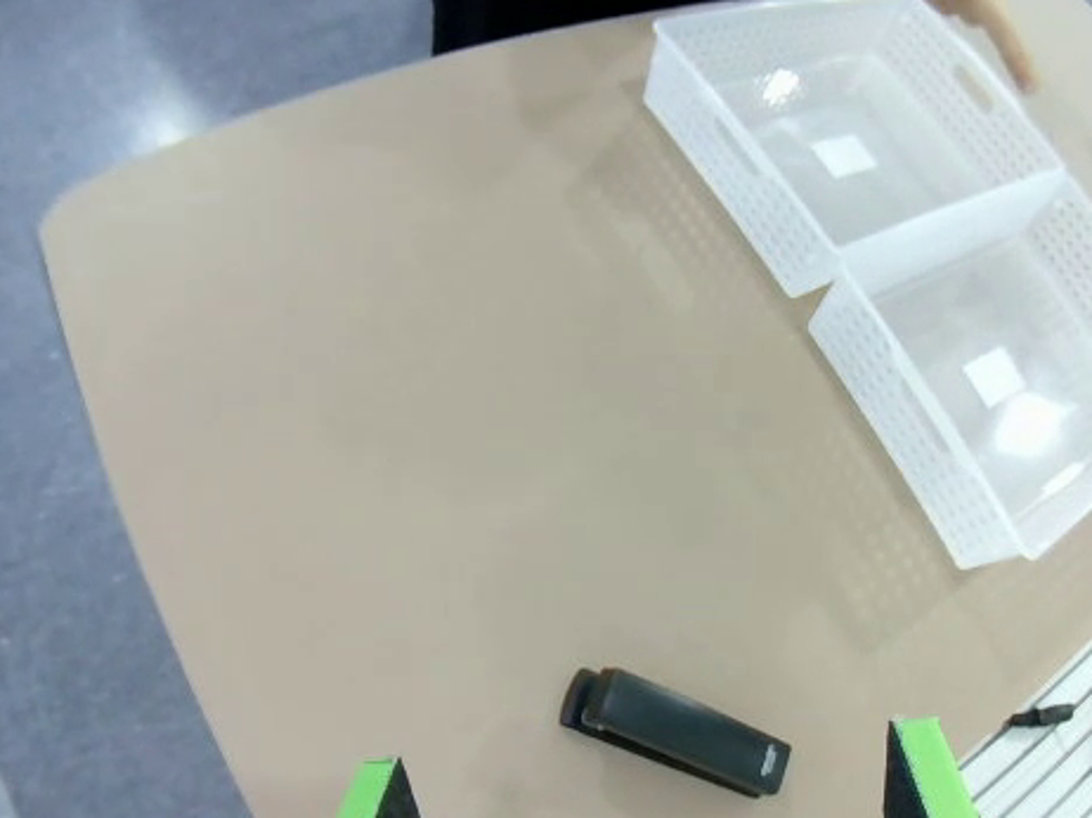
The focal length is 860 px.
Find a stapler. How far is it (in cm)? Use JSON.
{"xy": [674, 736], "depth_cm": 41.1}
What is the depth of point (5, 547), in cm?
128.0
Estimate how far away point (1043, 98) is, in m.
0.72
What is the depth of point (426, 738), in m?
0.43
